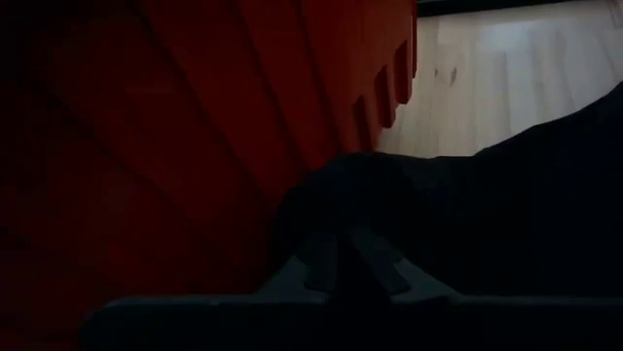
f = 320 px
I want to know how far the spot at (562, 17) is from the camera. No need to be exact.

approx. 14 in

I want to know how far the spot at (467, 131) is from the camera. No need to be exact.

approx. 12 in

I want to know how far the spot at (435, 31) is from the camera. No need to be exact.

approx. 16 in

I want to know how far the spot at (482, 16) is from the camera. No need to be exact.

approx. 16 in

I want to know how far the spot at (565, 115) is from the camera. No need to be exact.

approx. 11 in

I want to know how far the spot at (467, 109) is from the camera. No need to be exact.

approx. 12 in

